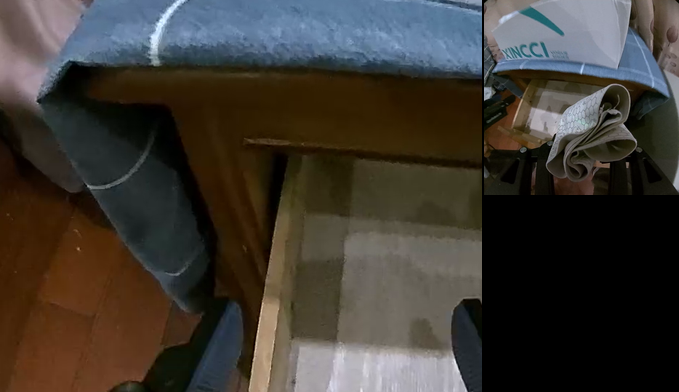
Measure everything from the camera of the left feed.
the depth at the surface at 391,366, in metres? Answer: 0.266 m
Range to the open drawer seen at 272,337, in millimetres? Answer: 225 mm
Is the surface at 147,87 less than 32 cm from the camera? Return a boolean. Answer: true
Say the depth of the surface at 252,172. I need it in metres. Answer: 0.241 m
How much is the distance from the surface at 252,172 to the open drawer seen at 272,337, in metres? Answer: 0.088 m
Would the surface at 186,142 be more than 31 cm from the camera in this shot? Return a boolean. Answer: false
